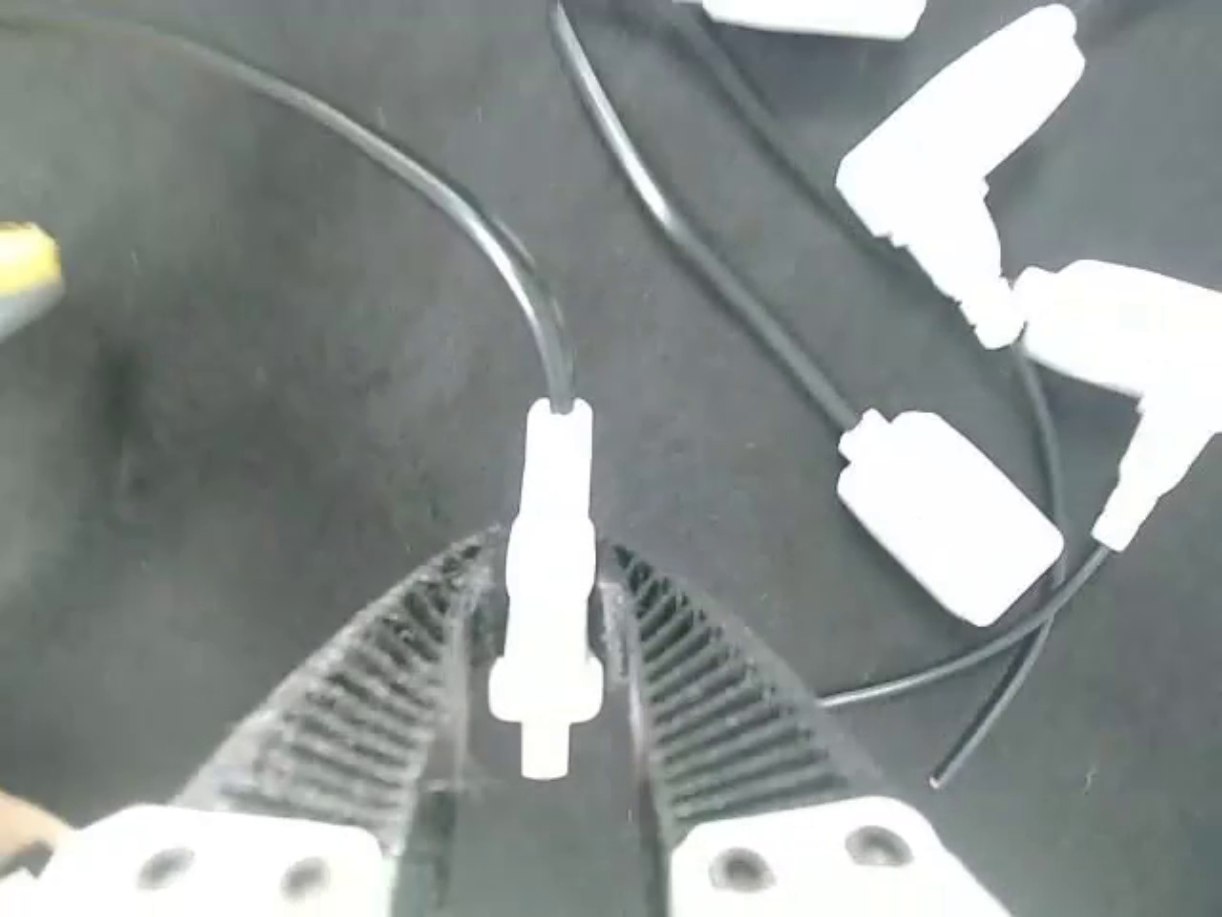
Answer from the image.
Prompt: How much does the flat white block @ x=948, y=512 measure along its longest side? In m, please. Use a full sentence.
Response: The longest measurement of the flat white block @ x=948, y=512 is around 0.055 meters.

Prompt: For the flat white block @ x=948, y=512, is its width over 0.05 meters? (yes/no)
Response: No.

Prompt: Tell me how far into the scene the white plug @ x=550, y=556 sits, measured from the camera. In m, please. Use a full sentence.
Response: Measured from the camera, the white plug @ x=550, y=556 is 0.119 meters away.

